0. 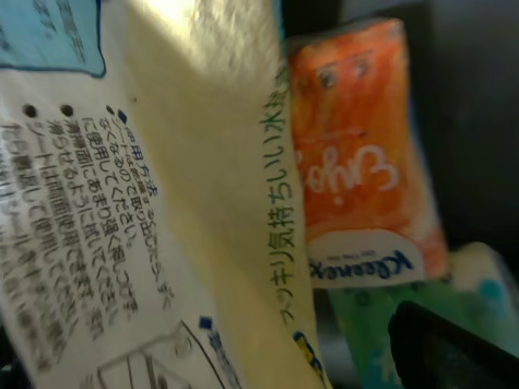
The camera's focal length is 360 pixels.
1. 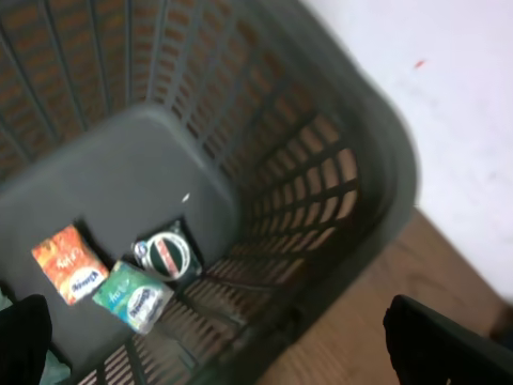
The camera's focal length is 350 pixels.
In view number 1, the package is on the left.
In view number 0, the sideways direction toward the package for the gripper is right.
